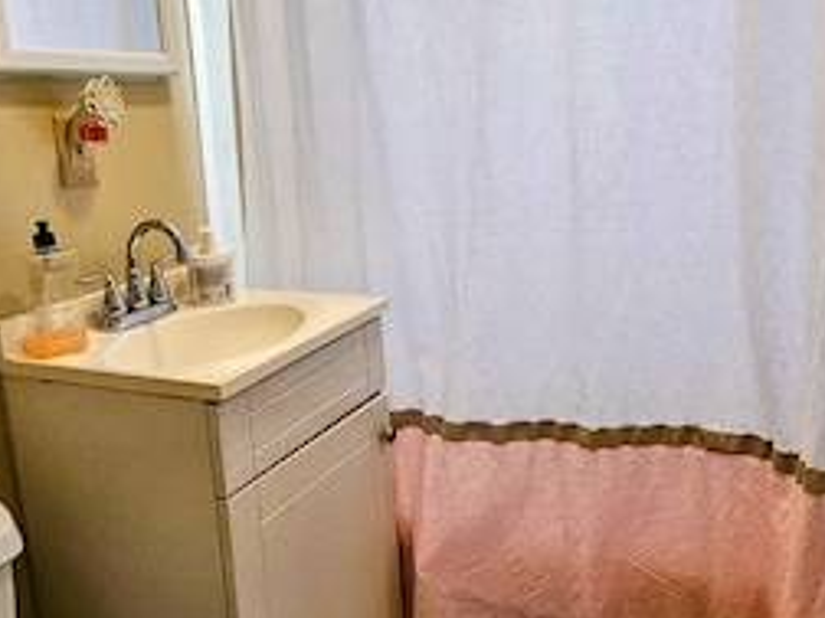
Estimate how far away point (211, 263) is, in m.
1.608
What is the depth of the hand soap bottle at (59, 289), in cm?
135.4
